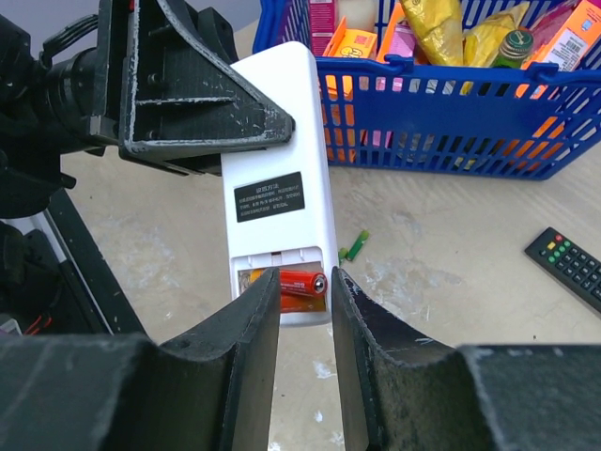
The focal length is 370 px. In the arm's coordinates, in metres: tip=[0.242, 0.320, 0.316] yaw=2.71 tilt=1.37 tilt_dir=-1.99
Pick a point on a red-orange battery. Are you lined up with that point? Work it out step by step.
Red-orange battery: at (297, 282)
Where the gripper would land if lowered straight down: (305, 281)
Error right in the image ≈ -0.004 m
Error up in the image ≈ 0.001 m
Image right, in the arm's axes = (cos(yaw), sin(yaw)) = (cos(2.71), sin(2.71)) = (-0.908, 0.418)
Image up, in the arm's axes = (-sin(yaw), cos(yaw)) = (-0.418, -0.908)
Move = error right × image right + error up × image up = -0.004 × (-0.908, 0.418) + 0.001 × (-0.418, -0.908) = (0.003, -0.003) m
New position = tip + move = (0.242, 0.320) + (0.003, -0.003) = (0.245, 0.317) m
Distance to move = √(0.003² + (-0.003)²) = 0.004 m
Lined up (within 0.02 m)? 0.004 < 0.02, so yes
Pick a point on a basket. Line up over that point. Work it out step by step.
Basket: at (433, 126)
Where the gripper would land if lowered straight down: (305, 281)
Error right in the image ≈ 0.127 m
Error up in the image ≈ 0.239 m
Image right, in the arm's axes = (cos(yaw), sin(yaw)) = (cos(2.71), sin(2.71)) = (-0.908, 0.418)
Image up, in the arm's axes = (-sin(yaw), cos(yaw)) = (-0.418, -0.908)
Move = error right × image right + error up × image up = 0.127 × (-0.908, 0.418) + 0.239 × (-0.418, -0.908) = (-0.215, -0.164) m
New position = tip + move = (0.242, 0.320) + (-0.215, -0.164) = (0.027, 0.156) m
Distance to move = √((-0.215)² + (-0.164)²) = 0.270 m
Already lined up (within 0.02 m)? 0.270 ≥ 0.02, so no
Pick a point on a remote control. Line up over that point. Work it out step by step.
Remote control: at (554, 251)
Where the gripper would land if lowered straight down: (305, 281)
Error right in the image ≈ 0.273 m
Error up in the image ≈ 0.128 m
Image right, in the arm's axes = (cos(yaw), sin(yaw)) = (cos(2.71), sin(2.71)) = (-0.908, 0.418)
Image up, in the arm's axes = (-sin(yaw), cos(yaw)) = (-0.418, -0.908)
Move = error right × image right + error up × image up = 0.273 × (-0.908, 0.418) + 0.128 × (-0.418, -0.908) = (-0.301, -0.002) m
New position = tip + move = (0.242, 0.320) + (-0.301, -0.002) = (-0.059, 0.318) m
Distance to move = √((-0.301)² + (-0.002)²) = 0.301 m
Already lined up (within 0.02 m)? 0.301 ≥ 0.02, so no
